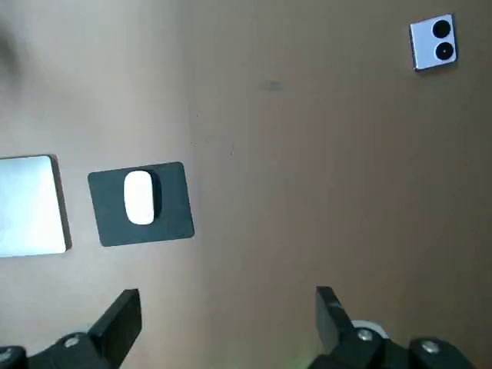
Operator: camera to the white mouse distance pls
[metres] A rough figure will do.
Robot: around 0.61 m
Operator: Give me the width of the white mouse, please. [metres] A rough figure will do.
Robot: around 0.06 m
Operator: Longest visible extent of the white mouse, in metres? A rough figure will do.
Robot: around 0.11 m
